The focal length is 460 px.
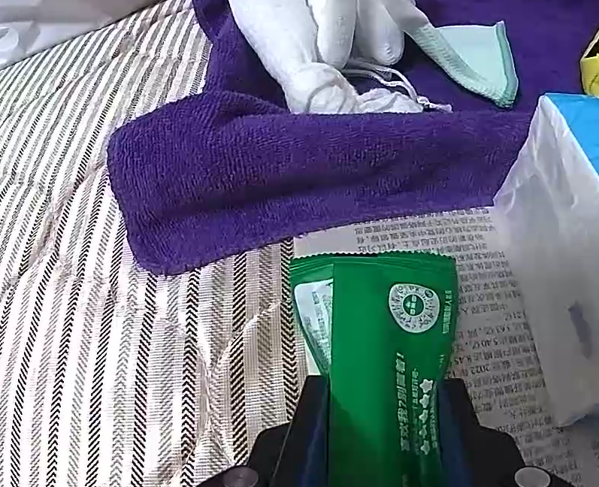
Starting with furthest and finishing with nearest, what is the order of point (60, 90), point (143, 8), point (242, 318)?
point (143, 8) → point (60, 90) → point (242, 318)

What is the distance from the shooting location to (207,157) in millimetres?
136

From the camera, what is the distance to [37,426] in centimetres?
12.5

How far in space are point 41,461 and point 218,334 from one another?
74mm

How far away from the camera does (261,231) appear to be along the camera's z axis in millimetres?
158

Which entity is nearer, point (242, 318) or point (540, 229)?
point (540, 229)

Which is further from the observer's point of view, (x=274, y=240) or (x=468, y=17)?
(x=468, y=17)

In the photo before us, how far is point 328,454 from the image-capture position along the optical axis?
10.5 centimetres

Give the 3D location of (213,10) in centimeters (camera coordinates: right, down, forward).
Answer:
(-4.8, -11.9, 21.4)

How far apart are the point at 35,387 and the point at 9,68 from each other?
0.861 feet

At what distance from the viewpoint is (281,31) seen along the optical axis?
0.17 meters

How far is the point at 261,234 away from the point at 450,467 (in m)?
0.10

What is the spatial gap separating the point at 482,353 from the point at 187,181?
105mm

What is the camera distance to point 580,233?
0.330 feet

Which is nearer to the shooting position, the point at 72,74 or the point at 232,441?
the point at 232,441

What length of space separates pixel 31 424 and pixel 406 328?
4.94 inches

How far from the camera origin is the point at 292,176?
14.4 centimetres

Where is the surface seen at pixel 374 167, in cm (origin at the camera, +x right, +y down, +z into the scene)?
(2.3, -2.4, 14.4)

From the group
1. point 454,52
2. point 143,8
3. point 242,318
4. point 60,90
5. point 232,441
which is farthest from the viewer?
point 143,8

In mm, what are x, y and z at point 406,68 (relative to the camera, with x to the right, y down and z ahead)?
(49, -86, 208)

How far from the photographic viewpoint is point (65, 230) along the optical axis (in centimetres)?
17.6

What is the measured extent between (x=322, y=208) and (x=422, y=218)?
0.04 metres

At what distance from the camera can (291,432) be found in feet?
0.30
